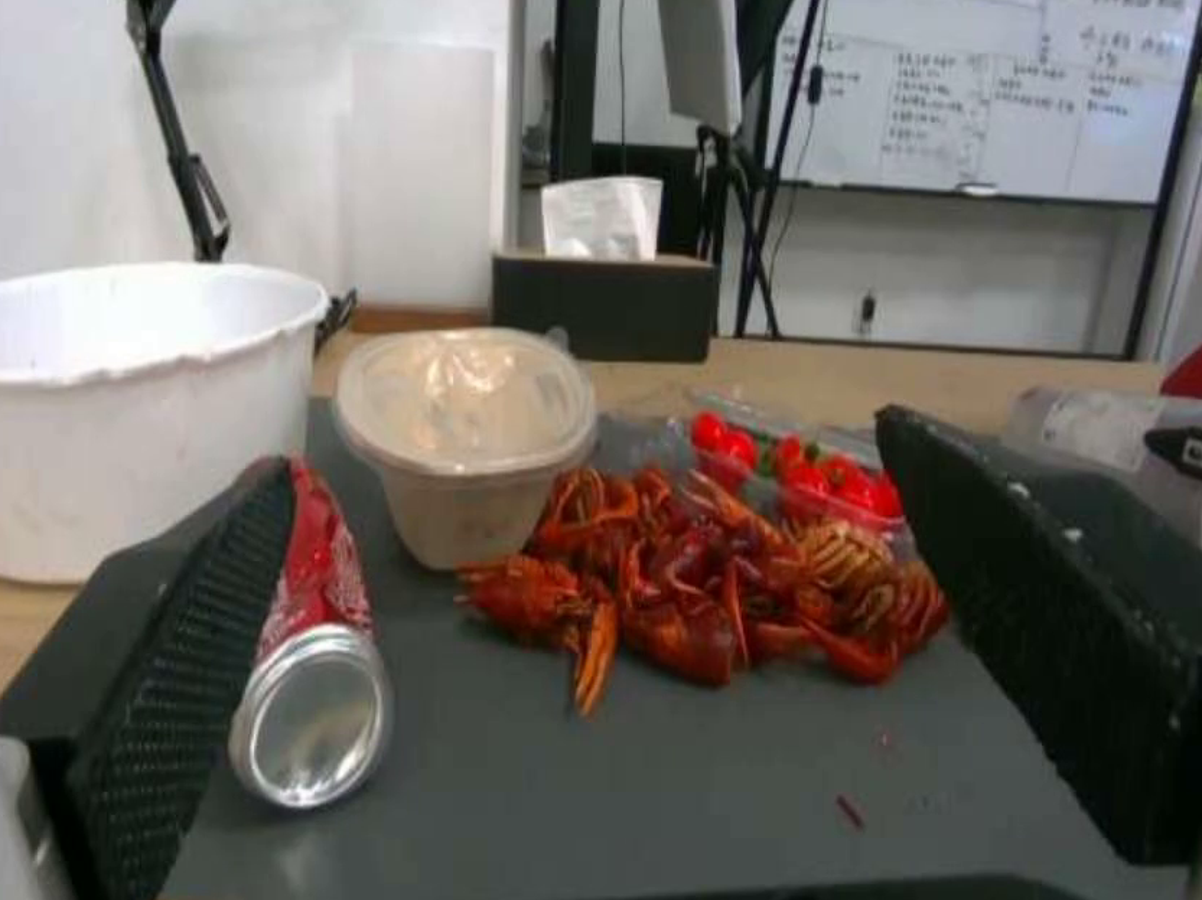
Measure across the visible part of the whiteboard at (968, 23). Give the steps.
Physical size ~ 126.2 cm
Edge pixels: (828, 15), (1194, 37)
Size in the image = sqrt((1194 - 828)**2 + (37 - 15)**2) = 367 px
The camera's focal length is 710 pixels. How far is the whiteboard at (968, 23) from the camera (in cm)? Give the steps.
Depth = focal length * physical size / size in the image = 710 * 126.2 / 367 = 244.1 cm
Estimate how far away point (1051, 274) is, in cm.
277.8
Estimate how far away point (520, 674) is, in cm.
31.4
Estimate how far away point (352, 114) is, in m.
0.734
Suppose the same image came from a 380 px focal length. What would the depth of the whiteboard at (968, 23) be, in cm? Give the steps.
Depth = focal length * physical size / size in the image = 380 * 126.2 / 367 = 130.7 cm
